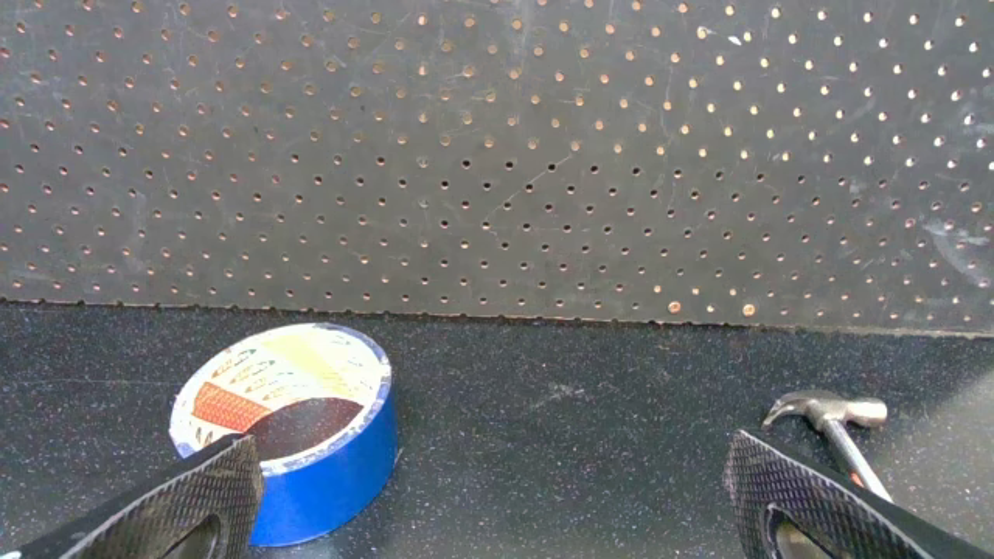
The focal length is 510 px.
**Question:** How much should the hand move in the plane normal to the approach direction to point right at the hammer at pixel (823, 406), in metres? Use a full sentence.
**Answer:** It's 0.175 metres right and 0.113 metres down in the gripper's frame.

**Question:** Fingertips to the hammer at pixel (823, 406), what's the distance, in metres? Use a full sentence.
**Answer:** Right now, the hammer at pixel (823, 406) is 0.250 metres from the gripper tips.

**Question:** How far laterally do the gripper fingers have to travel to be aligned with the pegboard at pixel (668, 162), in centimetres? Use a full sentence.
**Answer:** Centering the tool tip on the pegboard at pixel (668, 162) calls for a sideways translation of 9.9 centimetres right.

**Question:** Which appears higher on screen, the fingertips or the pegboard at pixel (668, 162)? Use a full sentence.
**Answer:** The pegboard at pixel (668, 162) is higher in the photo.

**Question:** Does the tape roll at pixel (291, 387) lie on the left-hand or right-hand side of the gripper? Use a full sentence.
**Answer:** Aligning the TCP with the tape roll at pixel (291, 387) requires a shift to the left.

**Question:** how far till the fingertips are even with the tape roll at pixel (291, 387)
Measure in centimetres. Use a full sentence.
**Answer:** Measured along the approach axis, the fingertips are short of the tape roll at pixel (291, 387) by 13.6 centimetres.

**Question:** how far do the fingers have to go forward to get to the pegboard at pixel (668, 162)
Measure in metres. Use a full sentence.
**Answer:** Measured along the approach axis, the fingertips are short of the pegboard at pixel (668, 162) by 0.230 metres.

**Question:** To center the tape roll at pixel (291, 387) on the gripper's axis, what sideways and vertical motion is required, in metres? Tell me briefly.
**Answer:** Shift 0.110 metres left and 0.102 metres down.

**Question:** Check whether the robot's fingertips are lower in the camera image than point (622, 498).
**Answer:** No.

